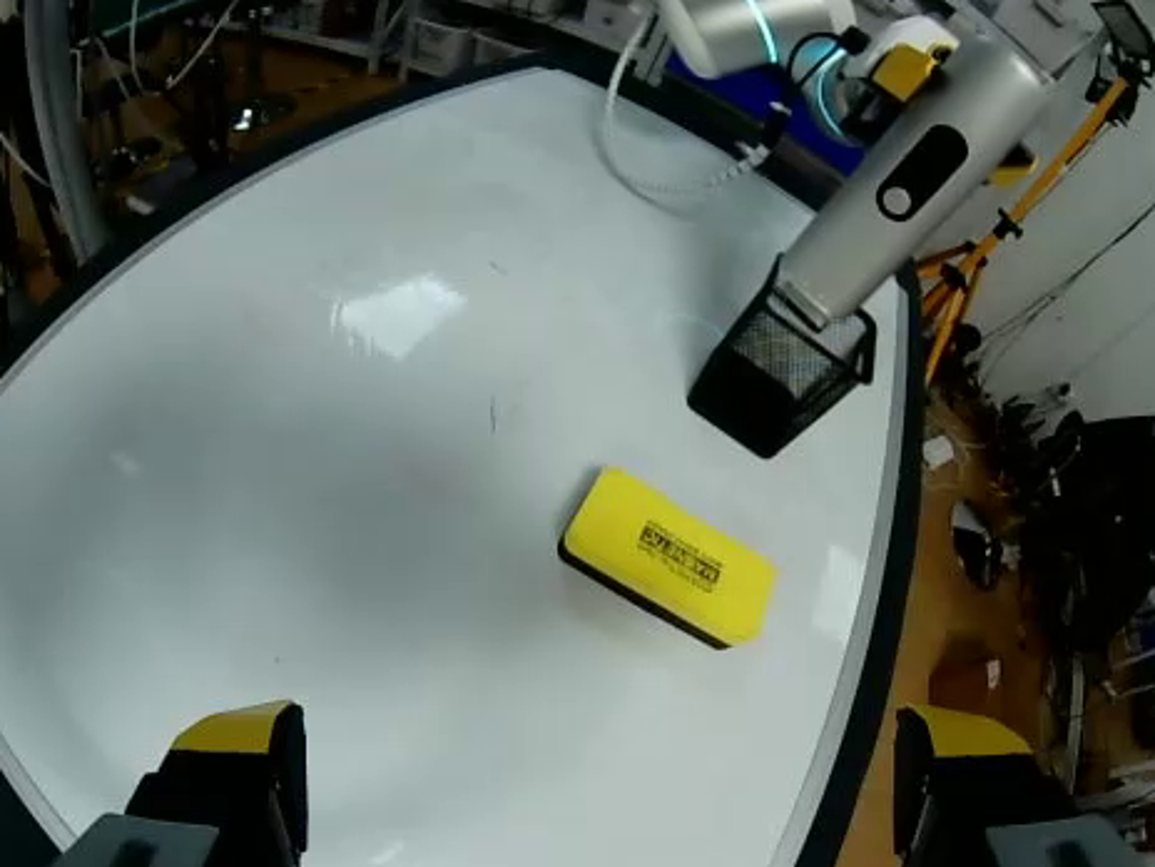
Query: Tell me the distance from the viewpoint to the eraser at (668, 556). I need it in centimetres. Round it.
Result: I'd estimate 27 cm.
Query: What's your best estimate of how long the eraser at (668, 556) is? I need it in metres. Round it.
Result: My estimate is 0.12 m.
